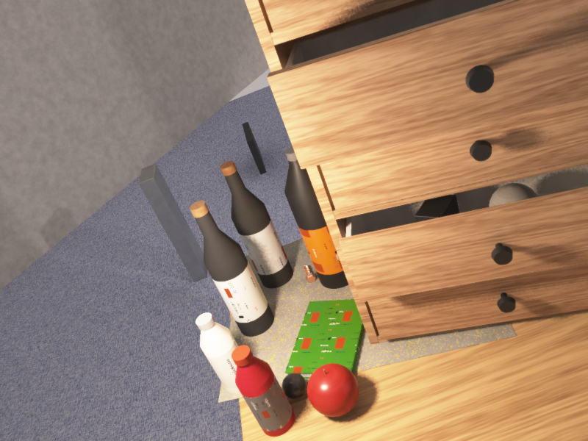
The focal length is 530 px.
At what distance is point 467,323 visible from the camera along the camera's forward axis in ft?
2.918

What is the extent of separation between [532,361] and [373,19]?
22.16 inches

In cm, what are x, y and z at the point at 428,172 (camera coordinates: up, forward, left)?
(6.7, 73.9, -18.6)

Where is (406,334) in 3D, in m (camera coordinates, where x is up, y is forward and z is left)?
(-0.196, 0.918, -0.194)

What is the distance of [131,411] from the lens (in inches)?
89.73

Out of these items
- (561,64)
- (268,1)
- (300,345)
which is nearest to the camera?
(561,64)

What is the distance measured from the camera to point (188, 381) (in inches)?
91.26

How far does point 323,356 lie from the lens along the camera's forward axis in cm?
95.2

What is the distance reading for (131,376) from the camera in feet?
8.088

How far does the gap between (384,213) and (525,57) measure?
1.462 ft

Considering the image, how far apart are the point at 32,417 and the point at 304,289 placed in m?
1.955

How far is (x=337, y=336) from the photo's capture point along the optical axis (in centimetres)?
98.1

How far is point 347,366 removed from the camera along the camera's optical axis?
3.003 feet

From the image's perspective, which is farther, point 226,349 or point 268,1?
point 226,349

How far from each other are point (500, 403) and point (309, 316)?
0.390m

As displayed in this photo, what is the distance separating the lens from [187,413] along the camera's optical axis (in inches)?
85.26

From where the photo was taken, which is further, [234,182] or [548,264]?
[234,182]
